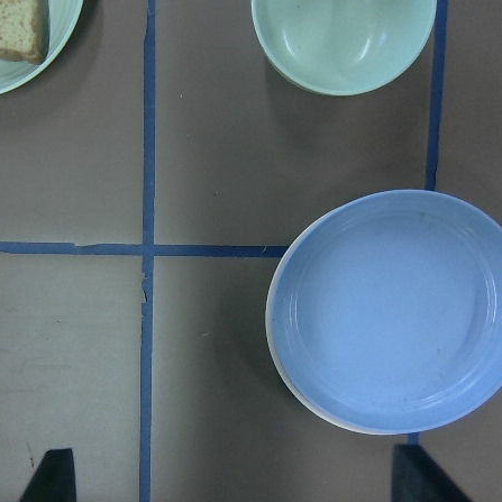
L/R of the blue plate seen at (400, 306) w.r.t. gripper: right
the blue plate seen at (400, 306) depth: 0.451 meters
